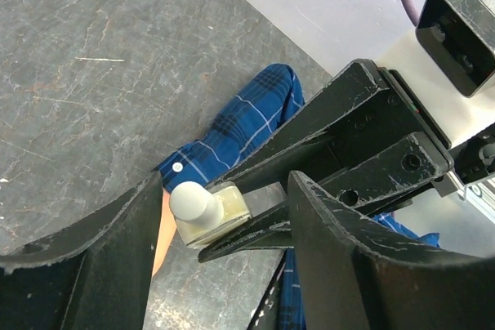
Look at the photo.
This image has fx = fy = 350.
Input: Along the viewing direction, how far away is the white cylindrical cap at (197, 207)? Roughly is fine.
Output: Close to 0.14 m.
